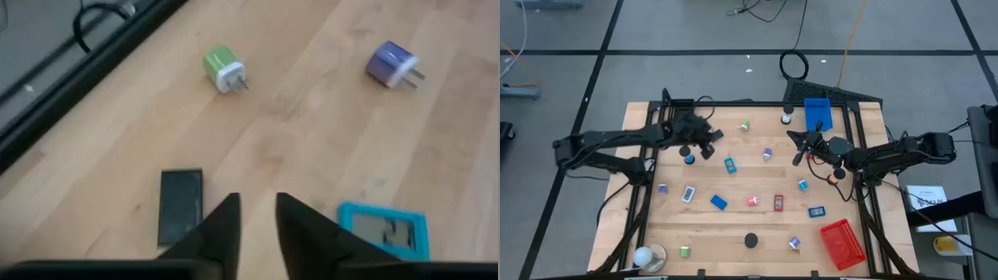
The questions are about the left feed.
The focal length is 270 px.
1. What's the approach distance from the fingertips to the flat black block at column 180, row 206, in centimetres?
9 cm
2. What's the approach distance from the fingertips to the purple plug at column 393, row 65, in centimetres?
17 cm
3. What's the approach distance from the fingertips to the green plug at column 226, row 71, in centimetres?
16 cm
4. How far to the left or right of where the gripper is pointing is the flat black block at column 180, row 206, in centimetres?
Left: 5 cm
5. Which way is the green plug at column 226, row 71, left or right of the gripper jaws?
Left
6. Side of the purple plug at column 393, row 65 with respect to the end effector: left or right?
Right
